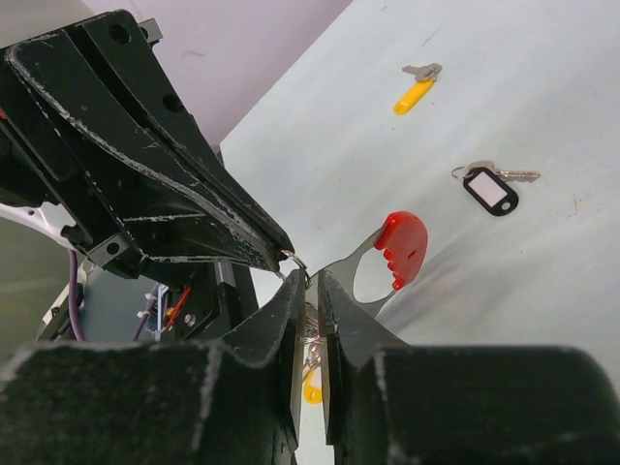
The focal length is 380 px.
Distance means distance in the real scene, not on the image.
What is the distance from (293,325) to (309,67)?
55.1 cm

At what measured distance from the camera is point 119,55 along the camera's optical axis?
0.150 meters

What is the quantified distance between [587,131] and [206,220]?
0.249m

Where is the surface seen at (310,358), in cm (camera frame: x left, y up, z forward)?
(0.3, -9.9, 30.1)

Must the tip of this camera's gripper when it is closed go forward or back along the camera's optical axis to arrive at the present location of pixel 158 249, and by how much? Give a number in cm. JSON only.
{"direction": "forward", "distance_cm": 3.3}

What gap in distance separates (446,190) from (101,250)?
241 millimetres

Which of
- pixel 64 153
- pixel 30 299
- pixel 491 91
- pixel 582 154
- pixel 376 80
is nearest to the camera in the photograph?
pixel 64 153

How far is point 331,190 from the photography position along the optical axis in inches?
15.52

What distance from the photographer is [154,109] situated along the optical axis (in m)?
0.154

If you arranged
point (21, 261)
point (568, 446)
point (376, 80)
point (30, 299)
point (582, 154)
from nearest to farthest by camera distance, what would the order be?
point (568, 446)
point (582, 154)
point (376, 80)
point (21, 261)
point (30, 299)

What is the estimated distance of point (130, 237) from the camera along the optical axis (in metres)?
0.178

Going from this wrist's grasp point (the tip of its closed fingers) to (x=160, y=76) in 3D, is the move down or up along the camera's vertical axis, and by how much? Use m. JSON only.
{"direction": "up", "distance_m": 0.084}

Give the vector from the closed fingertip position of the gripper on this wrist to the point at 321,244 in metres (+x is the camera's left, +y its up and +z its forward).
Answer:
(-0.008, 0.007, 0.215)

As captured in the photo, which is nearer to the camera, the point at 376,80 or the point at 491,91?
the point at 491,91

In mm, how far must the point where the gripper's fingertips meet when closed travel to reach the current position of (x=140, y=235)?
87

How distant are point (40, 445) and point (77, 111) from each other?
5.59 inches

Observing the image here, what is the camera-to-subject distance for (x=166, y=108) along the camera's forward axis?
15.6 centimetres

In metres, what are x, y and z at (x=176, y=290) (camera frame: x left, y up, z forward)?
(0.172, -0.069, 0.474)

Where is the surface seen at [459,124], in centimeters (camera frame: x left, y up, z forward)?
(-12.4, 9.4, 32.1)

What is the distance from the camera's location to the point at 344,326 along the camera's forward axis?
0.292ft

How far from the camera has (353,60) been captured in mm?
495

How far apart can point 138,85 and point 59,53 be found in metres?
0.027

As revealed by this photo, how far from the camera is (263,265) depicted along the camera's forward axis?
152 mm

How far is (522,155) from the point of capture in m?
0.268

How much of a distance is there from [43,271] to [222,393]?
1296 millimetres

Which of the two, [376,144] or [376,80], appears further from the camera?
[376,80]
